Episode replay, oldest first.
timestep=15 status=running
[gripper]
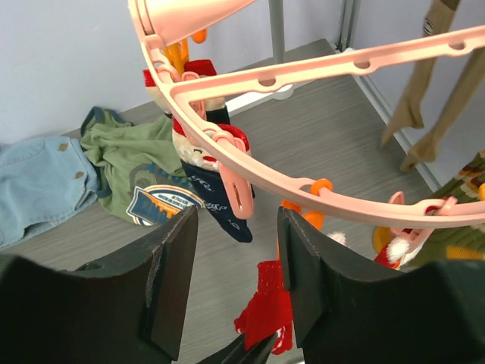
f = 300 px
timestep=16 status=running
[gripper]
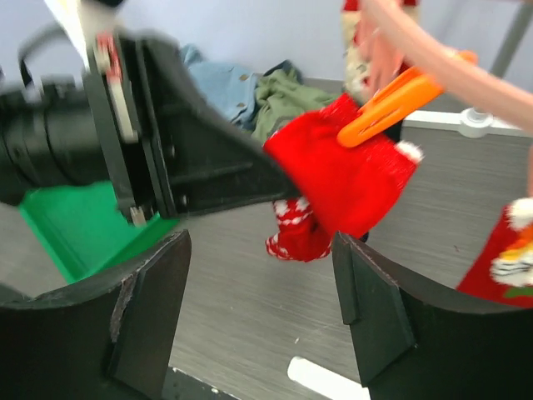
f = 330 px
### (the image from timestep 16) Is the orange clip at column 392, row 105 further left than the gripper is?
No.

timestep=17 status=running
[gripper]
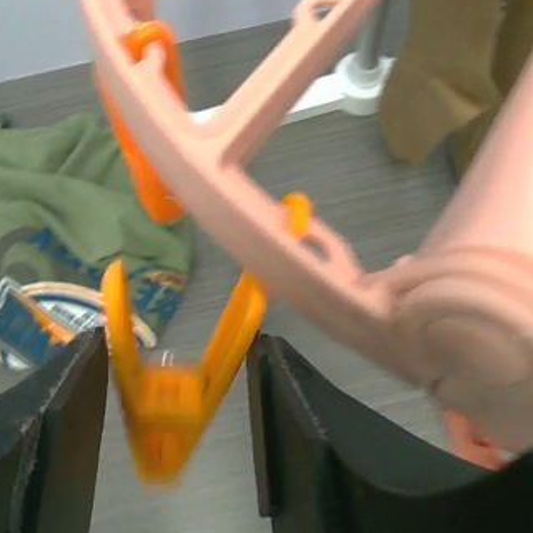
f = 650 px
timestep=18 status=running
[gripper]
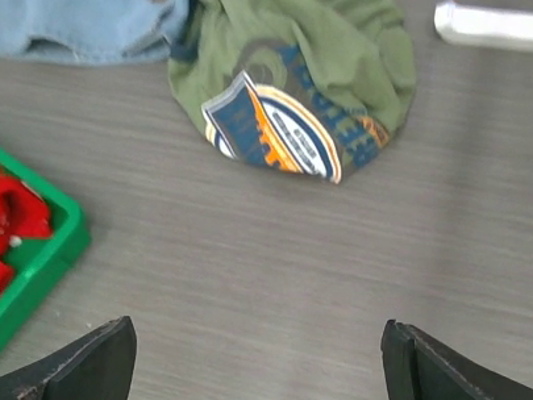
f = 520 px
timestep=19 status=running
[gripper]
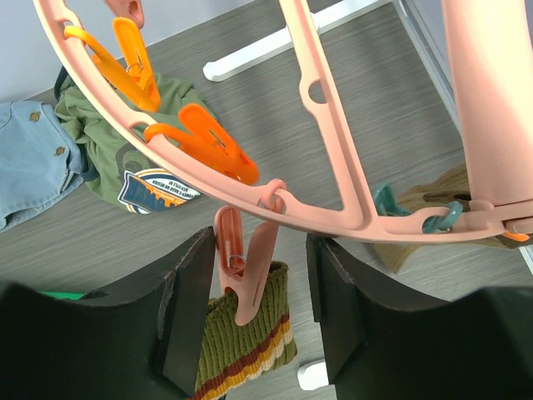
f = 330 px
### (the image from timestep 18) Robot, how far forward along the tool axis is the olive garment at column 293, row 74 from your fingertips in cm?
Close to 36.7 cm.

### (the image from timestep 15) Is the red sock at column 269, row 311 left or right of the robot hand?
Confirmed: right.

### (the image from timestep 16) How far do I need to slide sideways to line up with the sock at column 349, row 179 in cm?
5.0 cm right, more or less.

